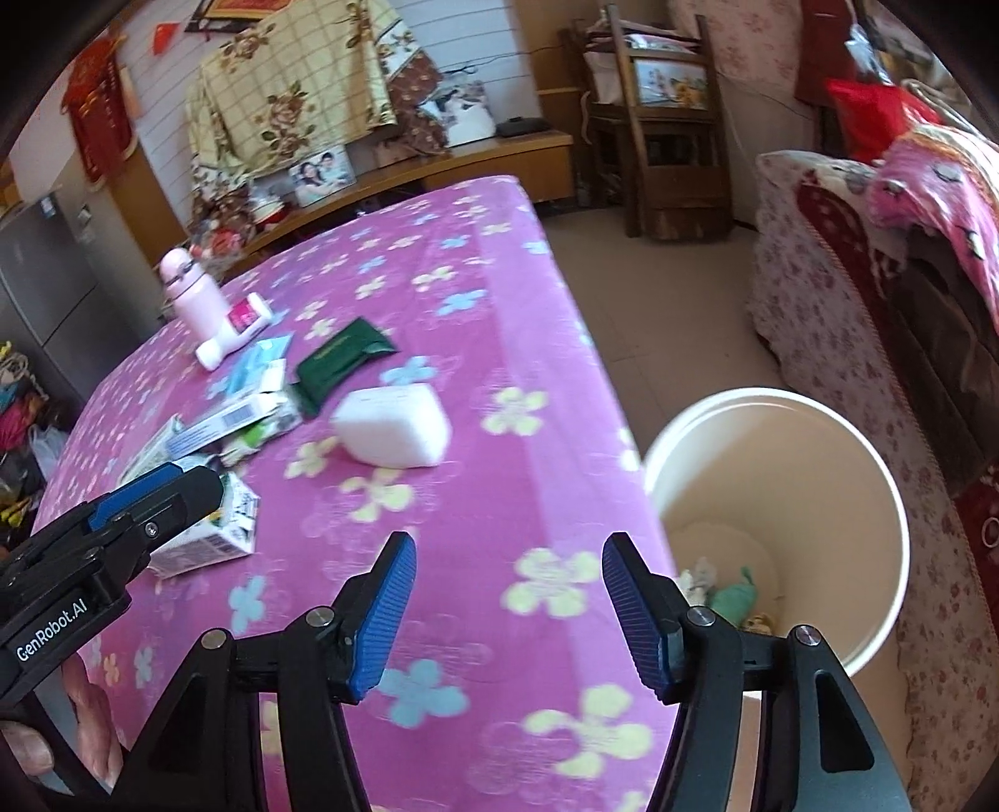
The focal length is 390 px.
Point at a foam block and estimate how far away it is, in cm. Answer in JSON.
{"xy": [394, 428], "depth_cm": 20.1}
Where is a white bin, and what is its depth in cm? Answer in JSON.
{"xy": [775, 519], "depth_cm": 38.4}
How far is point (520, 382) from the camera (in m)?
0.248
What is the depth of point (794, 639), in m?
0.059
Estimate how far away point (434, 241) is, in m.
0.438
